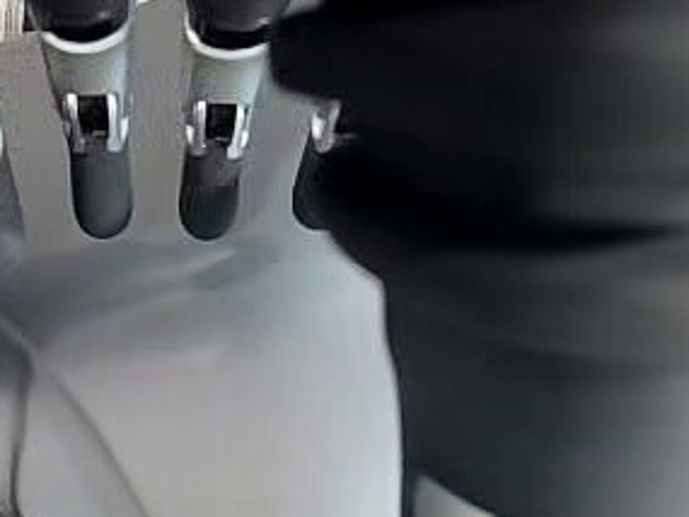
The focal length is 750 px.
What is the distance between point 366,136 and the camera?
67 mm

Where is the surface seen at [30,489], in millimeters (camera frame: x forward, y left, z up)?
(220, 99, -72)

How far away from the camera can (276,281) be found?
0.644ft

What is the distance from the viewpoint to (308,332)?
0.623ft

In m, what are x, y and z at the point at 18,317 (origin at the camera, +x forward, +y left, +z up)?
(0.233, 0.106, -0.018)

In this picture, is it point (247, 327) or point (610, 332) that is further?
point (247, 327)

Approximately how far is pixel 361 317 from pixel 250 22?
0.082 metres

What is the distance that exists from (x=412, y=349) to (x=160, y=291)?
0.151 meters

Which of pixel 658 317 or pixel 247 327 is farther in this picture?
pixel 247 327

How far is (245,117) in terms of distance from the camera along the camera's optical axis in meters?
0.154

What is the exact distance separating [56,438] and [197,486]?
5.5 centimetres

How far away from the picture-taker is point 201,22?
128 mm

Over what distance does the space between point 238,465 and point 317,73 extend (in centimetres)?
14.4

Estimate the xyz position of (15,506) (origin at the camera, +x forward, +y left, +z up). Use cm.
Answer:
(22.1, 10.5, -7.9)

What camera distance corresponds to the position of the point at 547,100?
0.058 metres

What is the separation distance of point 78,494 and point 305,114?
12.7 cm

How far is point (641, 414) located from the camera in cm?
6.5

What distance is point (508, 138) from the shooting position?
61 millimetres

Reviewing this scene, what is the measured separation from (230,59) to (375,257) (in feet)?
0.256

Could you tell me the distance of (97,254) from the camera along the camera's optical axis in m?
0.224
